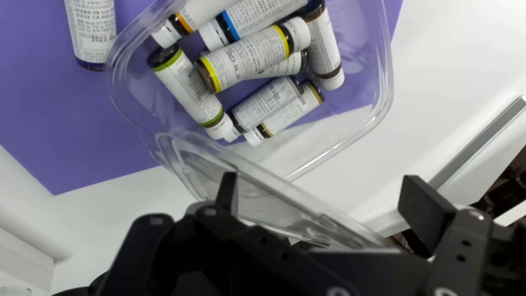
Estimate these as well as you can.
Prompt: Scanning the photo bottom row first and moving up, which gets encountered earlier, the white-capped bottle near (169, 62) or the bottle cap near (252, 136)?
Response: The bottle cap

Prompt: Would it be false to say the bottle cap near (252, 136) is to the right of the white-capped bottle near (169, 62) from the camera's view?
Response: No

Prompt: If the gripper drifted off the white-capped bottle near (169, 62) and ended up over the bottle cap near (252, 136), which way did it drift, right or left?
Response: Right

